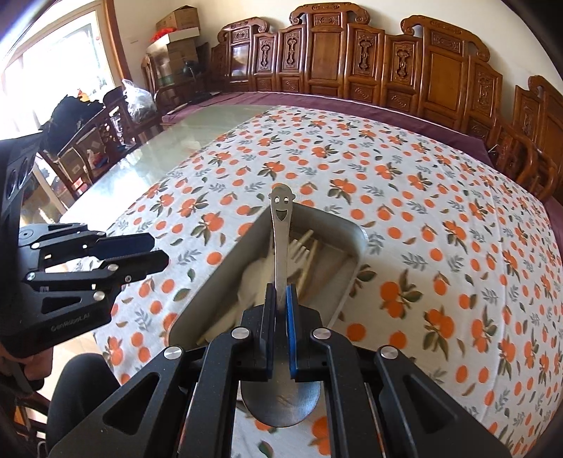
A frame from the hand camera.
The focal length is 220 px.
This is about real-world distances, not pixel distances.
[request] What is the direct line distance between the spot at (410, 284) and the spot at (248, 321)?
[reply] 218 millimetres.
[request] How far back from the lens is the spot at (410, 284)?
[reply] 226 millimetres.
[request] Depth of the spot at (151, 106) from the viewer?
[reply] 1286 millimetres.
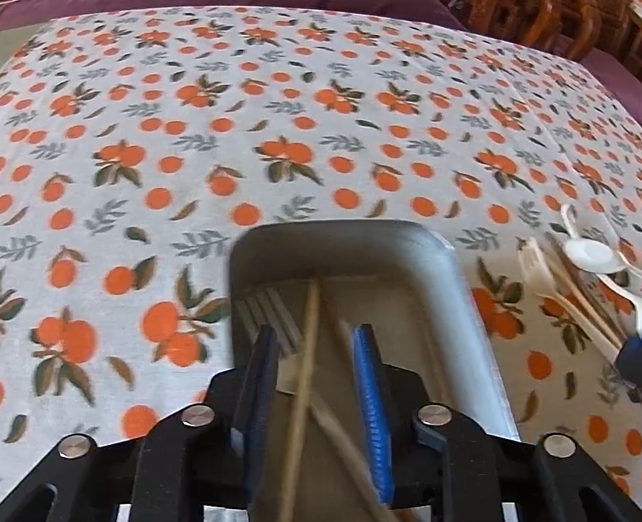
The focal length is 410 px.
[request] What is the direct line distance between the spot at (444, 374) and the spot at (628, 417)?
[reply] 160 millimetres.
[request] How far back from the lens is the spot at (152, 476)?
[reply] 62 millimetres.
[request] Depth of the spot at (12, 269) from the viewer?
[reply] 228 millimetres.
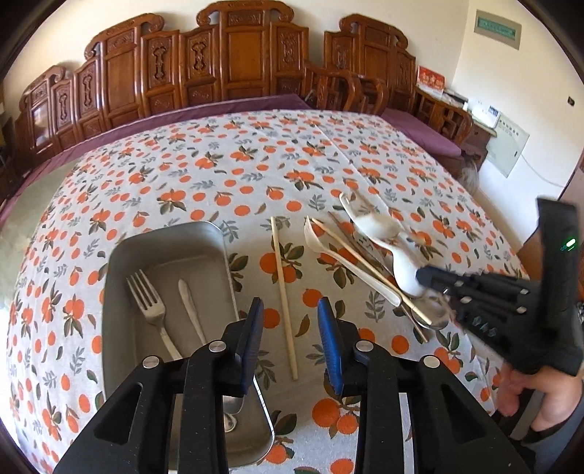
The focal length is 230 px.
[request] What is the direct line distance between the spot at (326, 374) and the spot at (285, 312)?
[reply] 72 millimetres.
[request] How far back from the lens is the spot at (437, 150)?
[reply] 857 millimetres.
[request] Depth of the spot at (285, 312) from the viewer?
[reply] 212 millimetres.
